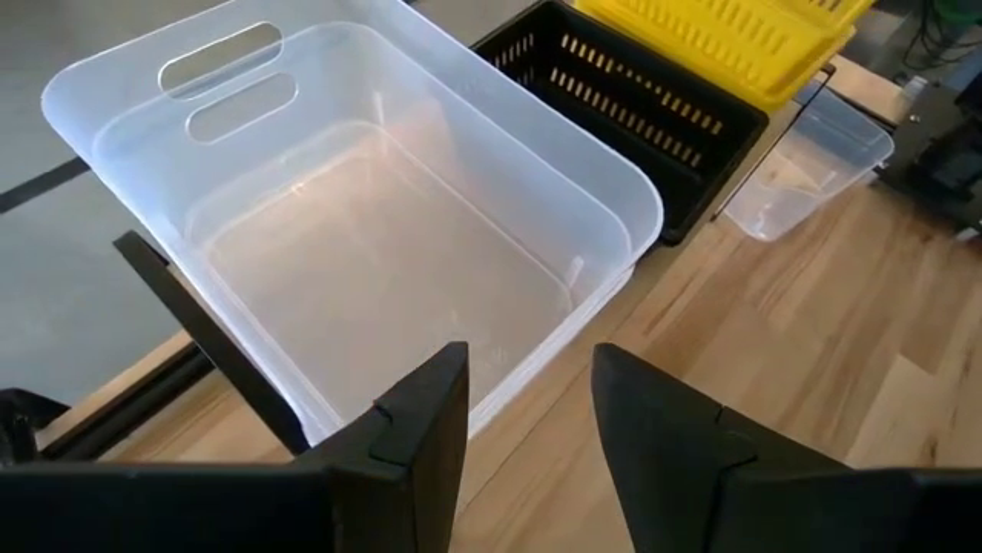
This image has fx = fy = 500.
Prompt: Find the gripper displacement, left-right and up-down in the camera view, that aligns it with the black basket at x=660, y=114.
[a] left: 9.3cm / down: 4.7cm [b] right: 9.3cm / down: 4.7cm [c] left: 9.3cm / up: 4.7cm [d] right: 9.3cm / up: 4.7cm
Response: d

Prompt: How far off is the yellow basket at x=755, y=43 from the hand's fingertips?
[a] 17.8cm [b] 28.0cm
Response: b

Prompt: How far ahead of the fingertips, along the gripper's axis, is the black basket at x=660, y=114?
[a] 49.3cm [b] 23.3cm
Response: b

